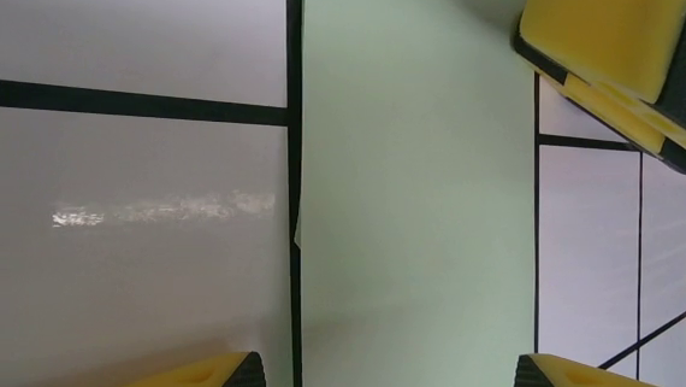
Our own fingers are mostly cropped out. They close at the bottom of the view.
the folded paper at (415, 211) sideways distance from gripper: 0.7 centimetres to the right
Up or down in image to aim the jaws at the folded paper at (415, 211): up
